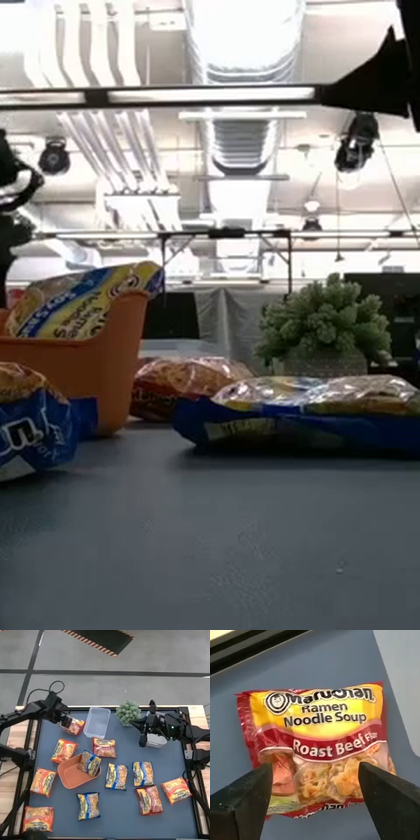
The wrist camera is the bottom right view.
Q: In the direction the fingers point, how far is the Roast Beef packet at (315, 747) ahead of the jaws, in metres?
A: roughly 0.03 m
